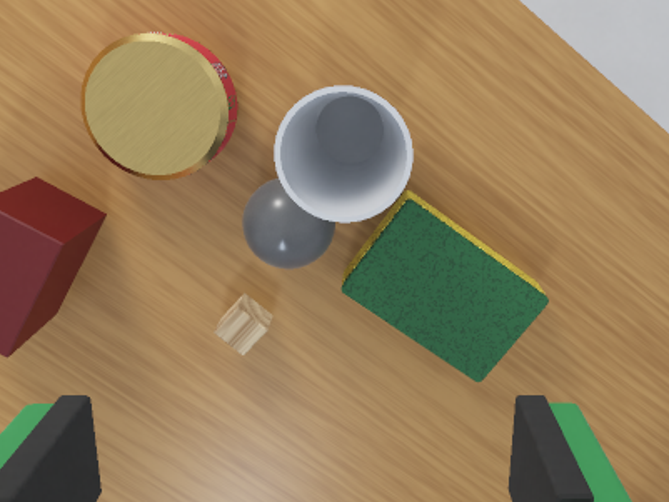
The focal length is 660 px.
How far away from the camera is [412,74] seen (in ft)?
1.329

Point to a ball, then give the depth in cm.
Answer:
[284, 229], 38.3 cm

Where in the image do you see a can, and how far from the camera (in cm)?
[159,105], 38.6 cm

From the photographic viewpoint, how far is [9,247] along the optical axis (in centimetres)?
38.7

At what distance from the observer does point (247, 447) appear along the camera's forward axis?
497 mm

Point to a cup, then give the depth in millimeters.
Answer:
(342, 154), 420 millimeters

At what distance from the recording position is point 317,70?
40.8cm

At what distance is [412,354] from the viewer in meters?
0.466

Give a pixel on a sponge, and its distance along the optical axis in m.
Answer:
[442,287], 0.416 m

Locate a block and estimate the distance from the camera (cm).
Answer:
(244, 324), 43.8 cm
